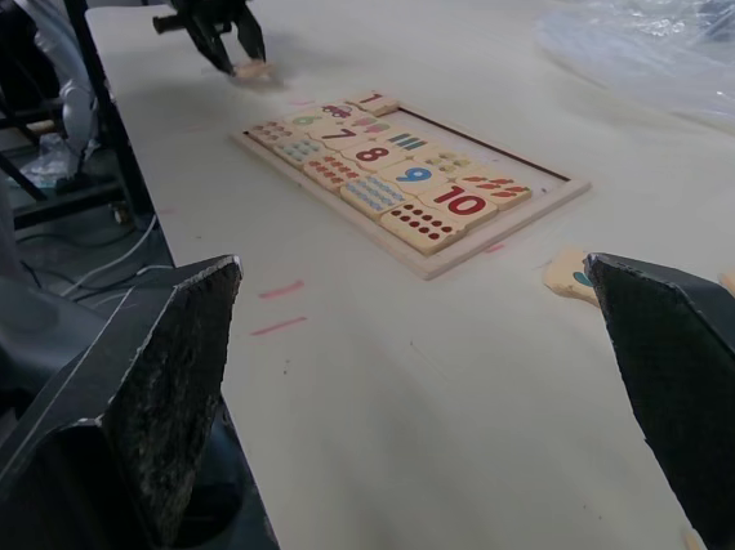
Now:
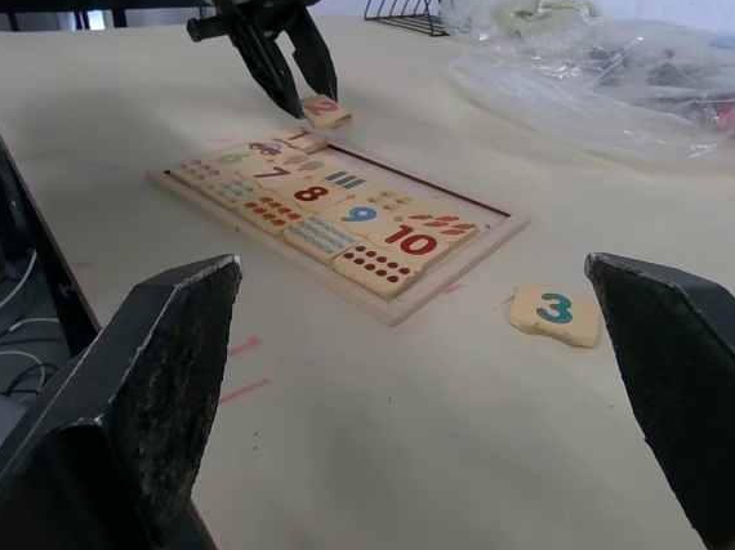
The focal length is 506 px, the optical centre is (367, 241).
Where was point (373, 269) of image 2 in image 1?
[416, 226]
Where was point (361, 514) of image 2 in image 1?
[364, 434]
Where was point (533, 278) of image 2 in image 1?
[578, 243]
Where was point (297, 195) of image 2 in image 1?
[358, 155]
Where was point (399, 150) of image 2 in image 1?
[468, 113]
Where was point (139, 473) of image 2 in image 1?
on the gripper
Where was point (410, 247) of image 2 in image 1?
[457, 208]
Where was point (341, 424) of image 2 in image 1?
[361, 359]
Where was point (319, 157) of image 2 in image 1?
[386, 120]
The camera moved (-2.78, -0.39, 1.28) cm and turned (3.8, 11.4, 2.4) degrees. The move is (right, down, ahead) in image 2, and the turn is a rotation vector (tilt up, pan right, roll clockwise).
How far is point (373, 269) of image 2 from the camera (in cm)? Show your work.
Same point in image 1: (416, 226)
Lens distortion: small
With the camera's turn undone = (416, 226) rotated by (-3.8, -11.4, -2.4) degrees = (315, 260)
Shift in x = 315 − 373 = -58 px
Pixels from centre = 315 − 367 = -52 px
Depth = (focal length × move right − pixels from centre × move ahead) ÷ shift = (506 × (-2.78) − (-52) × 1.28) ÷ (-58) = (-1406.68 − (-66.56)) ÷ (-58) = -1340.12 ÷ (-58) = 23.1 cm
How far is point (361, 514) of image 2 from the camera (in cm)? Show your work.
Same point in image 1: (364, 434)
Lens distortion: small
With the camera's turn undone = (364, 434) rotated by (-3.8, -11.4, -2.4) degrees = (270, 480)
Shift in x = 270 − 361 = -91 px
Pixels from centre = 270 − 367 = -97 px
Depth = (focal length × move right − pixels from centre × move ahead) ÷ shift = (506 × (-2.78) − (-97) × 1.28) ÷ (-91) = (-1406.68 − (-124.16)) ÷ (-91) = -1282.52 ÷ (-91) = 14.1 cm
